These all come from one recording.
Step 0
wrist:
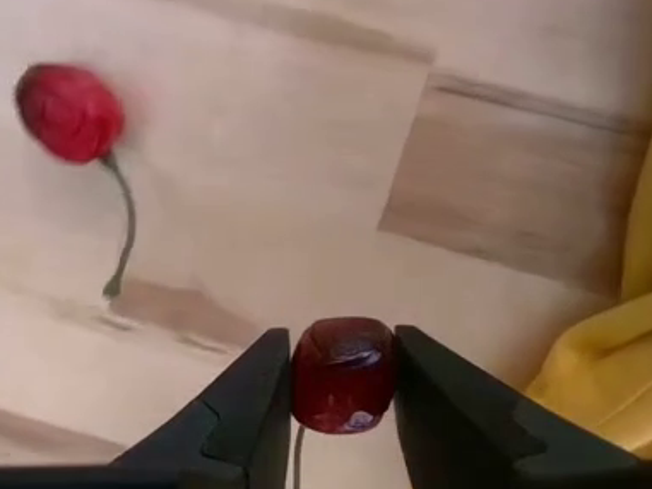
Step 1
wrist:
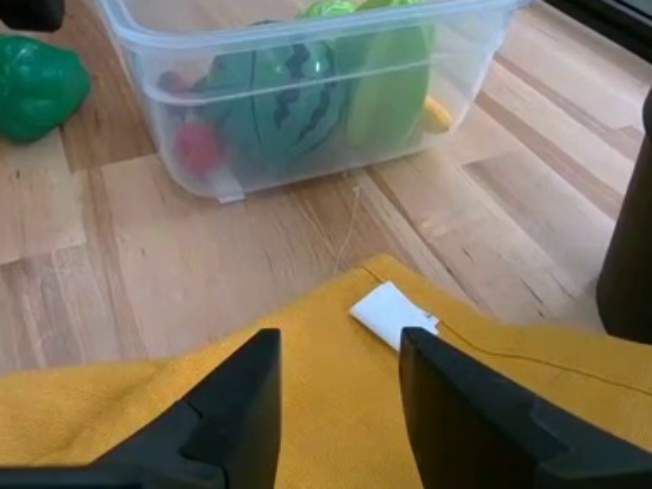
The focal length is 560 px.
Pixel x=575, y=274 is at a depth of 9.5 inches.
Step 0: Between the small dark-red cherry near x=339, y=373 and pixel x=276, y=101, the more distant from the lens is pixel x=276, y=101.
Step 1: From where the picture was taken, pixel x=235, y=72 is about 8.0 inches away.
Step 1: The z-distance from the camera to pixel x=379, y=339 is 7.5 inches.
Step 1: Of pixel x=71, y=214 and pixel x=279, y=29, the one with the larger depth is pixel x=71, y=214.
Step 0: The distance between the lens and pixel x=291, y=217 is 5.5 inches.
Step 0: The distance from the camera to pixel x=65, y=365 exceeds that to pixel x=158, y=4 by 1.3 inches.
